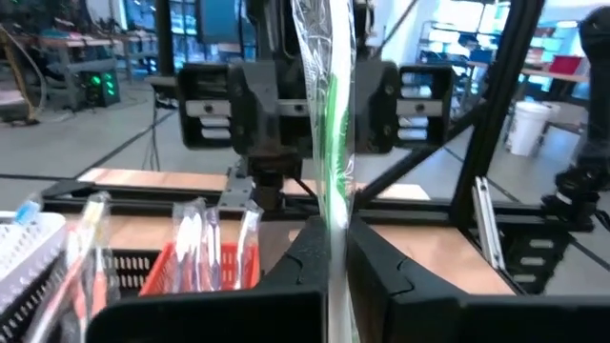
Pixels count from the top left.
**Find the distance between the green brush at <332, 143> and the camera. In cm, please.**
It's about 11 cm away.

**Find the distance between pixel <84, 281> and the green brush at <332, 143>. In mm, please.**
I'd say 339 mm.

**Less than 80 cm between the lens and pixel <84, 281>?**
Yes.

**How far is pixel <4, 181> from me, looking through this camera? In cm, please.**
About 219 cm.

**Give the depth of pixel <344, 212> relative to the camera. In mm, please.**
Somewhere near 105 mm.

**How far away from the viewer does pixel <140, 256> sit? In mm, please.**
Its depth is about 361 mm.

